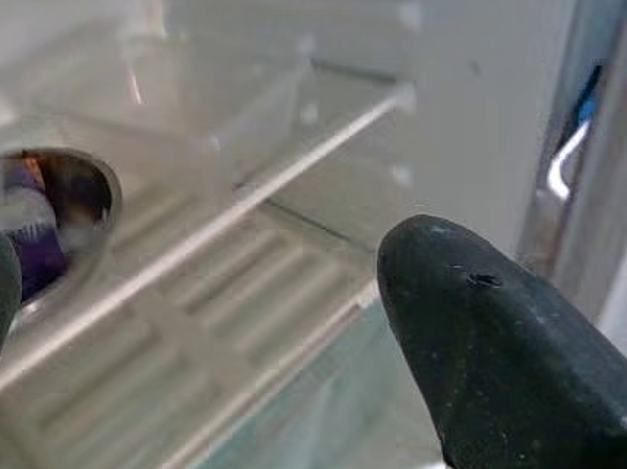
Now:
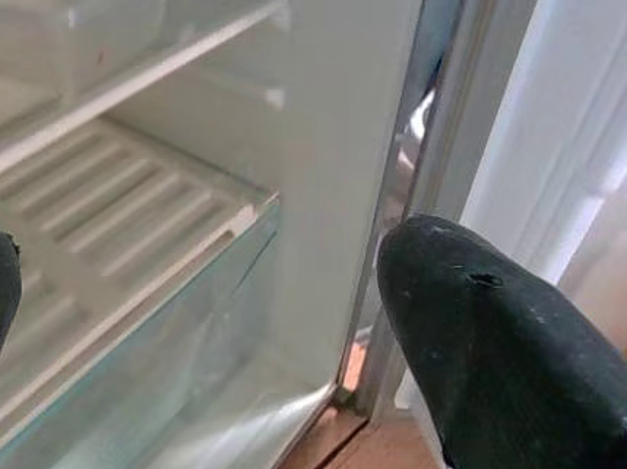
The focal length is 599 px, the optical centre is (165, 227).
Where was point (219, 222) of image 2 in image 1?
[348, 296]
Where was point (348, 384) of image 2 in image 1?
hidden
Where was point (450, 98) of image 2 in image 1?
[592, 183]
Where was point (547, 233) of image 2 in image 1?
out of view
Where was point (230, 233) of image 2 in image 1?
[357, 305]
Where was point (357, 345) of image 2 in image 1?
hidden
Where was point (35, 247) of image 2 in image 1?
[171, 320]
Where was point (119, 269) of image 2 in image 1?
[251, 344]
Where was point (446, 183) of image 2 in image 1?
[590, 263]
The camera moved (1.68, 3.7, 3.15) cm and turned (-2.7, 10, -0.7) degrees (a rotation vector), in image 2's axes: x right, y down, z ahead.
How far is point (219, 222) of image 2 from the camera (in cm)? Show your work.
In image 1: (348, 296)
Lens distortion: small
Without the rotation = (348, 296) rotated by (2.7, -10, 0.7) degrees = (237, 267)
Shift in y = 267 - 222 = 45 px
Pixels from centre = 267 - 227 = 40 px
Depth = (focal length * move down - pixels from centre * move ahead) / shift = (599 * 3.7 - 40 * 3.15) / 45 = (2216.3 - 126) / 45 = 2090.3 / 45 = 46.5 cm
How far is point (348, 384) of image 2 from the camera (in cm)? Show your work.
In image 1: hidden, so can't triangulate
Estimated depth ≈ 61.2 cm
